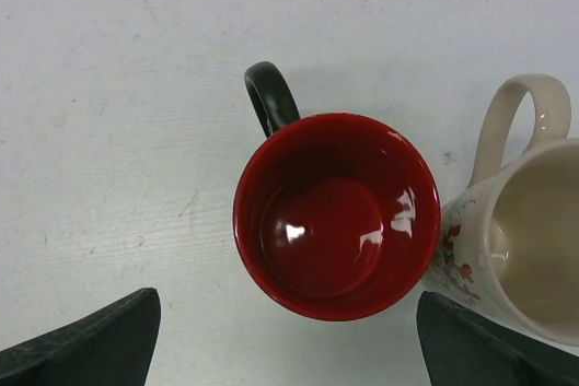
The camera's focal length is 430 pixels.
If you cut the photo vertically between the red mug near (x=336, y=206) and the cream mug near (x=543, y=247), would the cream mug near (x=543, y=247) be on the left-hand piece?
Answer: no
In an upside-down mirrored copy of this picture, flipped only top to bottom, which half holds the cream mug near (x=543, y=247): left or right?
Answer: right
